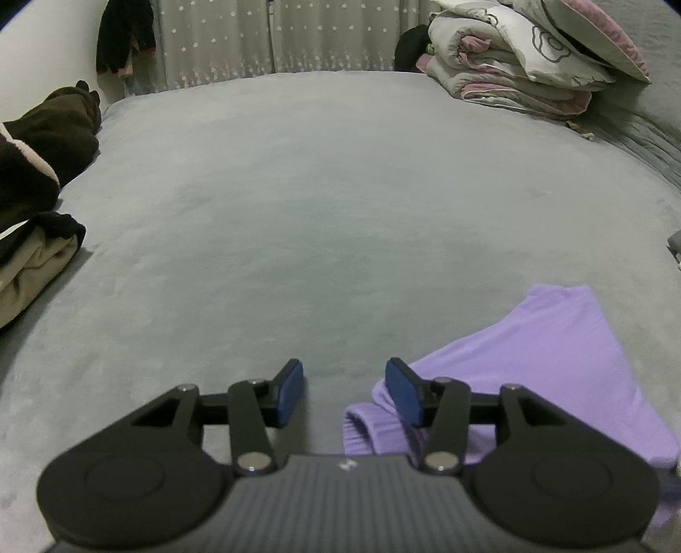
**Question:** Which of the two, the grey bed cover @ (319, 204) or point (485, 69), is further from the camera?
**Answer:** Point (485, 69) is more distant.

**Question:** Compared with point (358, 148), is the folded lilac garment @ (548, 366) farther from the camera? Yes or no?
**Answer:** No.

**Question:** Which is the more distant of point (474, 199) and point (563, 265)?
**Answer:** Looks like point (474, 199).

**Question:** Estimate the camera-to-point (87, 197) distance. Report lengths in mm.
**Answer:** It's roughly 350 mm from the lens.

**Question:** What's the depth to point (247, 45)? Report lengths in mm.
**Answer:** I'd estimate 1619 mm.

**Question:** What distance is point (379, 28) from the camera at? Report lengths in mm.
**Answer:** Somewhere near 1632 mm.

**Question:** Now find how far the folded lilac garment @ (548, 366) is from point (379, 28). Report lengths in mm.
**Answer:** Looks like 2417 mm.

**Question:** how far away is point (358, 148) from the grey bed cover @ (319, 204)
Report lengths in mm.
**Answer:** Around 164 mm.

